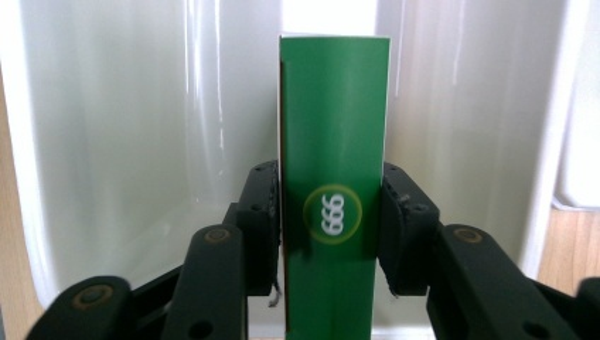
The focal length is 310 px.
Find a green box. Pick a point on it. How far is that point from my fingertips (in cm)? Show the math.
Where the fingertips would meet: pixel (323, 187), depth: about 11.2 cm
Green box: pixel (334, 67), depth: about 7.7 cm
Ahead = object depth - fingertip depth = 7.7 - 11.2 = -3.5 cm
Right of the fingertips: about 0.0 cm
Down from the fingertips: about -3.2 cm
Distance = sqrt(ahead^2 + right^2 + down^2) = sqrt((-3.5)^2 + 0.0^2 + (-3.2)^2) = 4.7 cm
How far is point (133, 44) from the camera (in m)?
0.168
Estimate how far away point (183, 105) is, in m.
0.217
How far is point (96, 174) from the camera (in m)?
0.129
